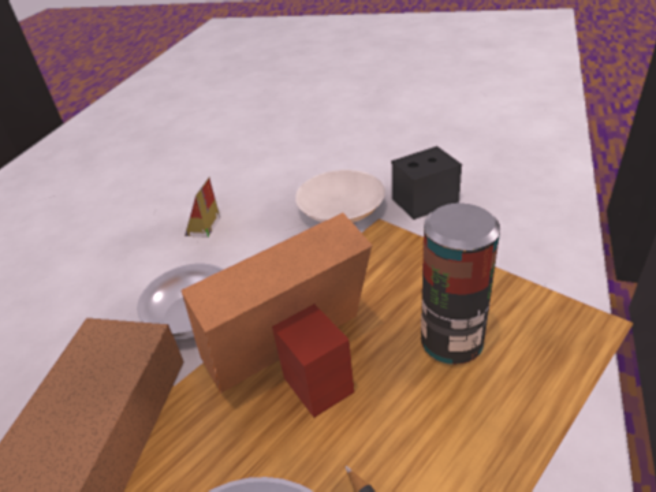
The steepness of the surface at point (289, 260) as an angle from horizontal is 16°.
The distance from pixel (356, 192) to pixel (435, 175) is 108 mm.
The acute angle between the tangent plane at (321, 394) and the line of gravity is 0°.
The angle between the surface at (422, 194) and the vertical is 0°.
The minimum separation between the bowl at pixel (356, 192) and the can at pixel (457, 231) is 153 mm.
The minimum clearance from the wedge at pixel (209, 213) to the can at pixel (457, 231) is 282 mm.
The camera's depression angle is 39°.
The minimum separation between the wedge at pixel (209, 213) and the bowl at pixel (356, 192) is 98 mm.
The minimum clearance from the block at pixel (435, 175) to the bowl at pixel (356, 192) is 11 mm.
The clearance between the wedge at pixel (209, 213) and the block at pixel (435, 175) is 212 mm.
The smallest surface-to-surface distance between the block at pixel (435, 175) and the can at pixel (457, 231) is 157 mm.
